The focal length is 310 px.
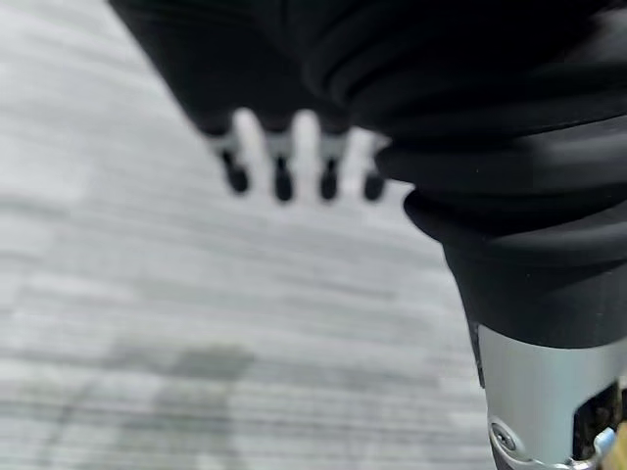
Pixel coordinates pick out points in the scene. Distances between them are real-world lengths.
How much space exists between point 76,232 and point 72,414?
23.6 centimetres

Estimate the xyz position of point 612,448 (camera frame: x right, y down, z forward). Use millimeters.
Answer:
(109, 73, 113)

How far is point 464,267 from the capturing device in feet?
0.29

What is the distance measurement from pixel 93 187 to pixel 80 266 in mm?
130

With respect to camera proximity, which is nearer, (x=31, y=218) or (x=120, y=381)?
(x=120, y=381)

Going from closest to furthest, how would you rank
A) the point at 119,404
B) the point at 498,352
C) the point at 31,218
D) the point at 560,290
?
the point at 560,290 < the point at 498,352 < the point at 119,404 < the point at 31,218

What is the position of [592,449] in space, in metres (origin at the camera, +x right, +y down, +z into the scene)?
(0.094, 0.068, 0.105)

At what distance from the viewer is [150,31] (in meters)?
0.08

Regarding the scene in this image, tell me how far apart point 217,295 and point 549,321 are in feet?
1.35

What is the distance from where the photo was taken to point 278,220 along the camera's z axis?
0.52 m

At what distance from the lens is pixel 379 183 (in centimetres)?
25.6

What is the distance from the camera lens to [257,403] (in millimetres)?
376

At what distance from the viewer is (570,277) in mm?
75

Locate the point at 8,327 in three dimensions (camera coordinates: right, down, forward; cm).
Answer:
(-34.3, 8.2, 33.4)

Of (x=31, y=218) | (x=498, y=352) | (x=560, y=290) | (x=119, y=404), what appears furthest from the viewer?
(x=31, y=218)

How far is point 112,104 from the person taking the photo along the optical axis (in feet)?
1.75

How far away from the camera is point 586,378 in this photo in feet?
0.29

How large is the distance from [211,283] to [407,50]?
42.7 cm

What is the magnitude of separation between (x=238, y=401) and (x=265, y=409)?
34 millimetres

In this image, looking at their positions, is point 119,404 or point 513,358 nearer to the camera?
point 513,358

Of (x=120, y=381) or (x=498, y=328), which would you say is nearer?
(x=498, y=328)

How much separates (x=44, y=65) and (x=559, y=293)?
0.78 metres

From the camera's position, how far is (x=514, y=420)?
0.343ft
